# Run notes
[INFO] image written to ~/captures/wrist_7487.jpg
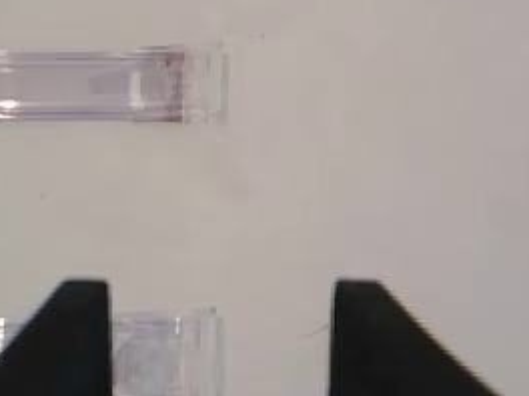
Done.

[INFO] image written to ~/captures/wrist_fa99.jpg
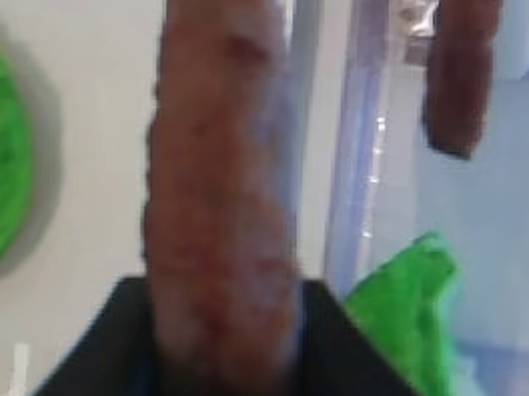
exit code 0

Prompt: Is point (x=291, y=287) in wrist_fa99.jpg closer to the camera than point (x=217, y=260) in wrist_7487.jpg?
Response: yes

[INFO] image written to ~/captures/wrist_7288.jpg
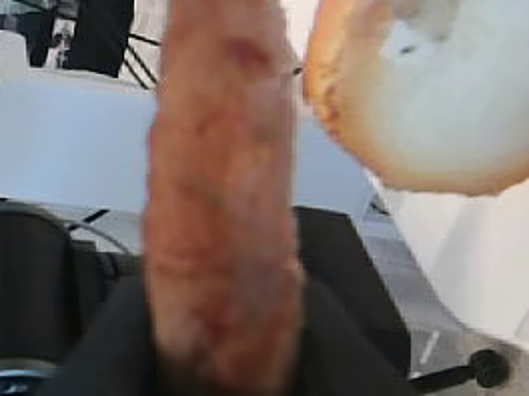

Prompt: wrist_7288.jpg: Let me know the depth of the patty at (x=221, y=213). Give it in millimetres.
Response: 96 mm

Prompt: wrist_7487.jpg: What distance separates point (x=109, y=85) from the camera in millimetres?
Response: 407 mm

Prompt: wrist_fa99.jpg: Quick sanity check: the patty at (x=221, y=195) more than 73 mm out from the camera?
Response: yes

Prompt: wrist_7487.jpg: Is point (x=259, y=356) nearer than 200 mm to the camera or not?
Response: no

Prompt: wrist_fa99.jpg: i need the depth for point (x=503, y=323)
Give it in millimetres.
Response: 338 mm

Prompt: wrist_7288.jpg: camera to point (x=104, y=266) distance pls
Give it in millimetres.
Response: 410 mm

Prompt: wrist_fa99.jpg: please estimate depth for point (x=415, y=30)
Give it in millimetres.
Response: 334 mm

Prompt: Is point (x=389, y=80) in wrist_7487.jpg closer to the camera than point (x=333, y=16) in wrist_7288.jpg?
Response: no

